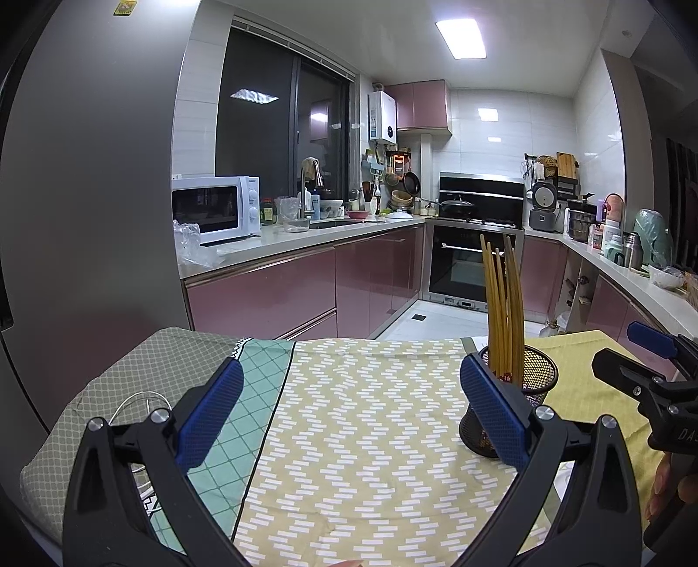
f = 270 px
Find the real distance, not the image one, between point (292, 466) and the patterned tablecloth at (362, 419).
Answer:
0.10m
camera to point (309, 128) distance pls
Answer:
1.84m
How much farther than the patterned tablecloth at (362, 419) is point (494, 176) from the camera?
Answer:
2.00m
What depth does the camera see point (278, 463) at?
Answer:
0.22m
